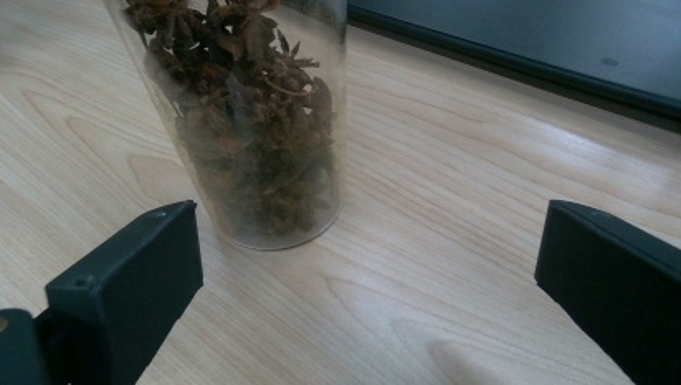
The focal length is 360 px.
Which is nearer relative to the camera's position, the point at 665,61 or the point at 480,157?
the point at 480,157

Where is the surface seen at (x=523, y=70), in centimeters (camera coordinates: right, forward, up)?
(11.3, 22.2, 7.6)

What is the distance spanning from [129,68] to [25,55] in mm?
84

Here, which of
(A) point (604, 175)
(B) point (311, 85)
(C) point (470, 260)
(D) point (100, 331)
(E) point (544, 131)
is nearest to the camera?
(D) point (100, 331)

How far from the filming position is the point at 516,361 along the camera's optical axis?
126 millimetres

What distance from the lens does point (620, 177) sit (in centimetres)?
17.9

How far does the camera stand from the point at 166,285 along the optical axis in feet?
0.241

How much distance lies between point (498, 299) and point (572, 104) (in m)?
0.144

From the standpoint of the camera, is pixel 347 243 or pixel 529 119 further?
pixel 529 119

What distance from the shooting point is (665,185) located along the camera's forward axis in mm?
175

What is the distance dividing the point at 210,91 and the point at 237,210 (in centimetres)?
5.0

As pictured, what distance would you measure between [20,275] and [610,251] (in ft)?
0.673

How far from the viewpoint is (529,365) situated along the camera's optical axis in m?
0.125

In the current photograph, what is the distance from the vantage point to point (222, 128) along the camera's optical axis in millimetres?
110

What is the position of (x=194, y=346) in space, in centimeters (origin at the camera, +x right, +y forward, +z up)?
(-5.3, 13.0, -5.6)

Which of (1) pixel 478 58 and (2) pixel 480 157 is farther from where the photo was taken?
(1) pixel 478 58

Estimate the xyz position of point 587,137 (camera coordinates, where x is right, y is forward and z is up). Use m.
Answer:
(0.136, 0.197, 0.030)

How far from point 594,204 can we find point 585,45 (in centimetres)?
12.9

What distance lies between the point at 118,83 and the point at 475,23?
248mm

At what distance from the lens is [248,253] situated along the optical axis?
0.154 meters

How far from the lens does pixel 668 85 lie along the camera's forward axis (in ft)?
0.674

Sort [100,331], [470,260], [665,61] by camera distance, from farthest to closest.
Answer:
1. [665,61]
2. [470,260]
3. [100,331]

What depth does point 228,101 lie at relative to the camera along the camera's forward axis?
10.4 centimetres
